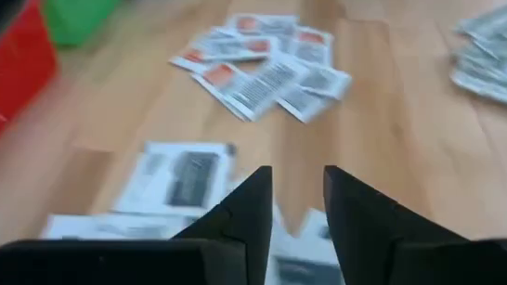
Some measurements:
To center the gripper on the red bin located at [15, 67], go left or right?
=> Left for the red bin located at [15, 67].
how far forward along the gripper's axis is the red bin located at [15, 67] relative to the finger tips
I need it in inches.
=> Around 4.0 inches to go.
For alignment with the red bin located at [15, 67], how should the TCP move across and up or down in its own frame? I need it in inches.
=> Move the gripper 7.1 inches left and 1.0 inches up.
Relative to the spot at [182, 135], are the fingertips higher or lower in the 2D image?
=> The fingertips are lower in the 2D image.
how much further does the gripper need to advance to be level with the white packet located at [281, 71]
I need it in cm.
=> 12.6 centimetres forward.
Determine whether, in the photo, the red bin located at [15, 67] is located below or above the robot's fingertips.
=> The red bin located at [15, 67] appears above the robot's fingertips in the photo.
